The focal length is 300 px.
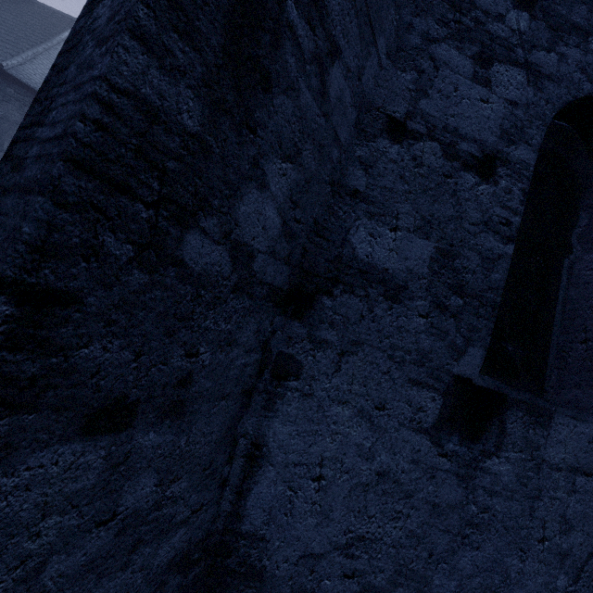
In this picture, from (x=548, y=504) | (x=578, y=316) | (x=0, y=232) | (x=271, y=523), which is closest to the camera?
(x=0, y=232)

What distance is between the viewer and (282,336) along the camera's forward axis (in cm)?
196

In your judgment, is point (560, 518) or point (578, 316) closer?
point (560, 518)

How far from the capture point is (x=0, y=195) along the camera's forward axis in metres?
0.97

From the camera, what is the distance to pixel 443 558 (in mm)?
2051

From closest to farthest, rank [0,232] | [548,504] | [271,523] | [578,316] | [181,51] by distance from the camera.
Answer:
1. [0,232]
2. [181,51]
3. [271,523]
4. [548,504]
5. [578,316]

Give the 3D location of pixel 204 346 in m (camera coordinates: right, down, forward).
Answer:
(-0.43, 0.24, 1.39)

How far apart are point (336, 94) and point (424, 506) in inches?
110

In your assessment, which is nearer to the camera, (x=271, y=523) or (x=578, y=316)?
(x=271, y=523)

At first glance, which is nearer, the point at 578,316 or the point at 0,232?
the point at 0,232

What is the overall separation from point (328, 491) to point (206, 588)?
3.00 ft

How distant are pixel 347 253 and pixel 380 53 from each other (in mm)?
1454

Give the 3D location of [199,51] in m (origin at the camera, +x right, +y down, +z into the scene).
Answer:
(-0.34, -0.87, 1.05)

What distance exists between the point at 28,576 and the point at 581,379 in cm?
355

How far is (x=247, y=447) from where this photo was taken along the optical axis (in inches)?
74.2

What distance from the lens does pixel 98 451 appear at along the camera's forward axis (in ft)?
3.53

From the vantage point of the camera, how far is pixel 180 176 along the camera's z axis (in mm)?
1095

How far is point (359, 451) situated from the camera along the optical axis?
2.00 metres

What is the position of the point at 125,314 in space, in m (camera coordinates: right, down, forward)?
(-0.60, 0.06, 1.03)

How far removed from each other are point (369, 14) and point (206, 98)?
1.54 meters

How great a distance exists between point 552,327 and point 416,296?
1.60m

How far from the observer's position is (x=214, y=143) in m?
1.19

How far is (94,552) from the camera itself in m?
1.15
